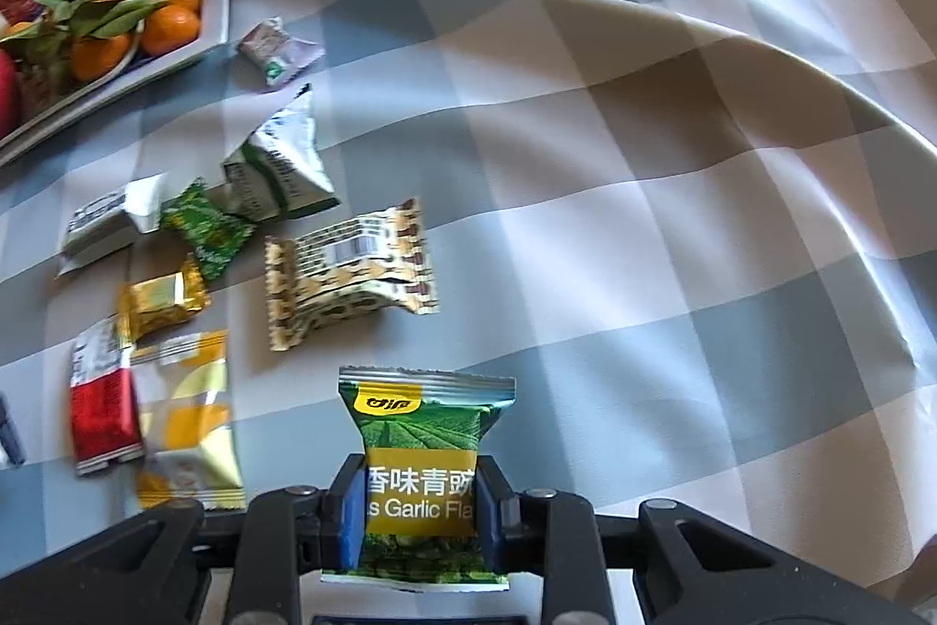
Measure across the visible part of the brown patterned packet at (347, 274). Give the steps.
Actual span ≈ 6.9 cm
Edges: (265, 296), (427, 254)
Span in the image = √((427 - 265)² + (296 - 254)²) = 167 px
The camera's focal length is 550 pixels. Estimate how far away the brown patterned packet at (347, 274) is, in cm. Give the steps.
Distance = focal length × actual span / span in the image = 550 × 6.9 / 167 = 22.7 cm
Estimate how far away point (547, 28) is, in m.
0.247
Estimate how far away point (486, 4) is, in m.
0.258
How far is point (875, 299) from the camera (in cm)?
16.7
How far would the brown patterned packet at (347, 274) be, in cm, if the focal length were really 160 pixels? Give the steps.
Distance = focal length × actual span / span in the image = 160 × 6.9 / 167 = 6.6 cm
